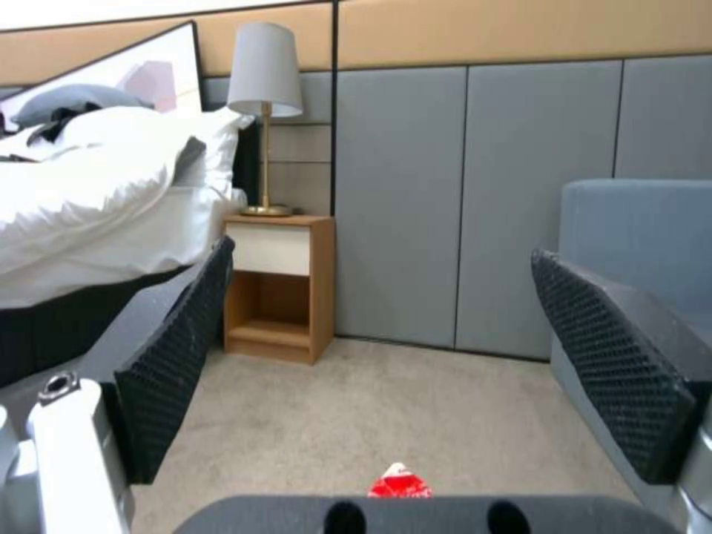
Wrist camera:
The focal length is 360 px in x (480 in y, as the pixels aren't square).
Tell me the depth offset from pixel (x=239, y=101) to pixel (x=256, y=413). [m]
Estimated -0.30 m.
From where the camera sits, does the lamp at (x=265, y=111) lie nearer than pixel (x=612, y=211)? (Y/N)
N
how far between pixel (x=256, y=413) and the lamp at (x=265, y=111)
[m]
Just about 0.90 m.
